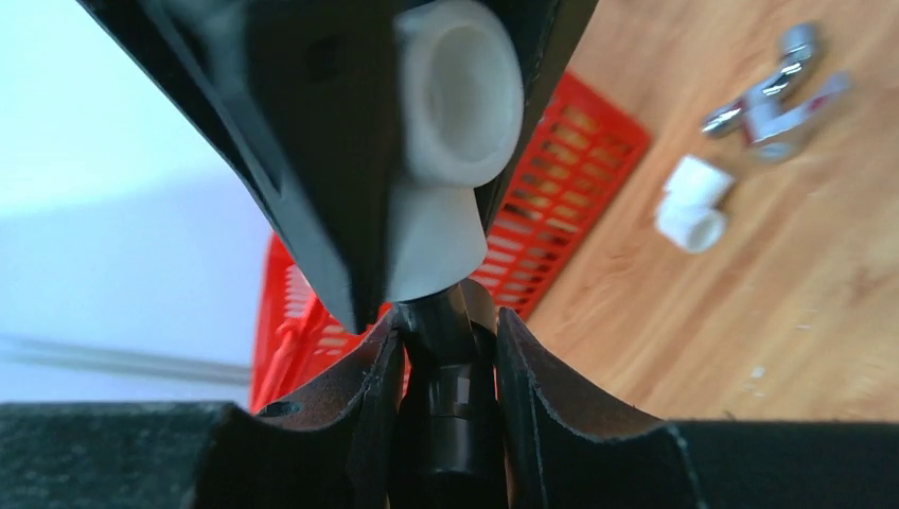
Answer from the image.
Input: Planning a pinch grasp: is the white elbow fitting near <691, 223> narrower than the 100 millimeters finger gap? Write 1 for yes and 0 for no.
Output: 1
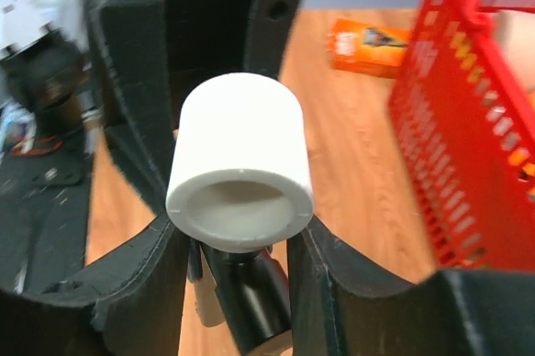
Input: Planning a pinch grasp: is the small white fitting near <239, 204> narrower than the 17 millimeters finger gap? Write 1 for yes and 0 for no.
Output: 0
